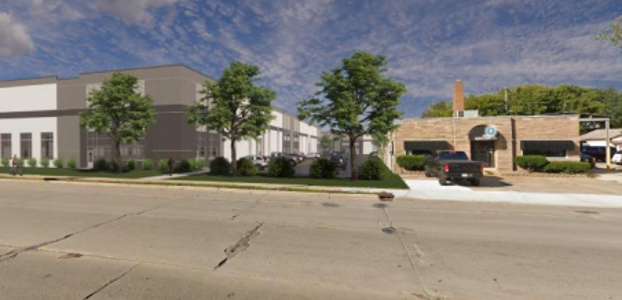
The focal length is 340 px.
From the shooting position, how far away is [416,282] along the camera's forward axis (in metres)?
5.40

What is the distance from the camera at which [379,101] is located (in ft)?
67.9

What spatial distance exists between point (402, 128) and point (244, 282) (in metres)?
26.6

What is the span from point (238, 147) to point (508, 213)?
119 feet

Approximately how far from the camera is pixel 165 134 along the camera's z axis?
31716 mm

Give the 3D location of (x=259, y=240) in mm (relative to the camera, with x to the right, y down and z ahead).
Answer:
(-1225, 2029, 7602)

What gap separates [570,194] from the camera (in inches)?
660

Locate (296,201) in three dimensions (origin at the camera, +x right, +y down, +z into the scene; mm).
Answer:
(-698, 2080, 13721)

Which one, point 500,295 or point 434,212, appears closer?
point 500,295

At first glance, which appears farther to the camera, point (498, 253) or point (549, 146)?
point (549, 146)

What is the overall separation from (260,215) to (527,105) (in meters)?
63.9

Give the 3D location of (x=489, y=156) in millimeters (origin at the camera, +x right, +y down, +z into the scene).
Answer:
(14430, 475, 29118)

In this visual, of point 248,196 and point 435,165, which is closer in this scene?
point 248,196

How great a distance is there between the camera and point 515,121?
95.2 ft

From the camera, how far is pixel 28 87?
112ft

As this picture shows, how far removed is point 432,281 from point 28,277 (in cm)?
630

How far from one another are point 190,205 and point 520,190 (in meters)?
16.4

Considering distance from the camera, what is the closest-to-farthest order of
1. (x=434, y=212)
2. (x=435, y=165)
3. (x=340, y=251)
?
(x=340, y=251)
(x=434, y=212)
(x=435, y=165)

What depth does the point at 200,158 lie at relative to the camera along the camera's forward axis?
33298 mm

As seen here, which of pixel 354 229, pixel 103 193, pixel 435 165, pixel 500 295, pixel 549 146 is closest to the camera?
pixel 500 295

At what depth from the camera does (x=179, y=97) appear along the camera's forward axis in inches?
1247

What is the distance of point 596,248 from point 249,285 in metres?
7.45

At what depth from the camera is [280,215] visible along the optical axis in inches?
418
